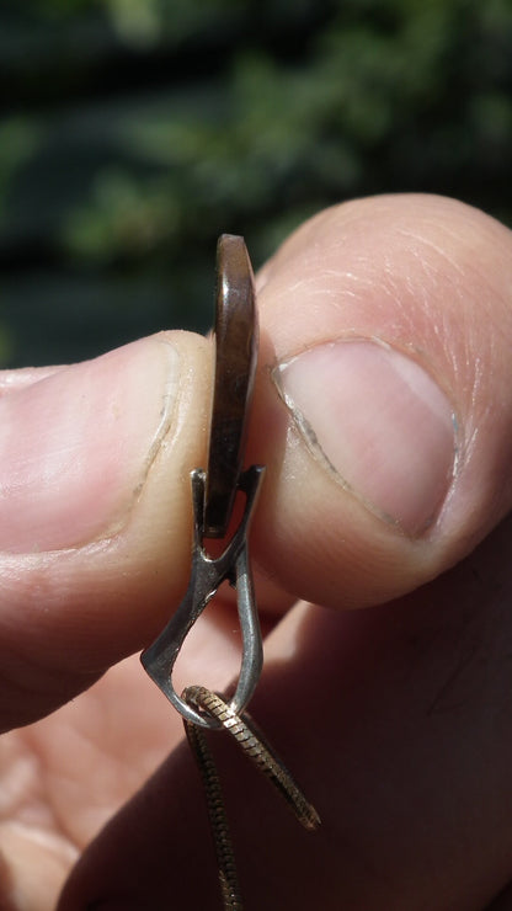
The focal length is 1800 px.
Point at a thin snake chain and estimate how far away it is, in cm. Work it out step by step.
Pixel: (213, 782)
Opposite edges: (216, 693), (243, 907)
Size in pixels = sqrt((243 - 216)^2 + (907 - 693)^2) = 216 px
Physical size: about 1.1 cm
Depth = focal length * physical size / size in pixels = 1800 * 1.1 / 216 = 9.2 cm
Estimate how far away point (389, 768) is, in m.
0.11
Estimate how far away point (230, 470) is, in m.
0.09
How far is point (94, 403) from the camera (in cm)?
9.2
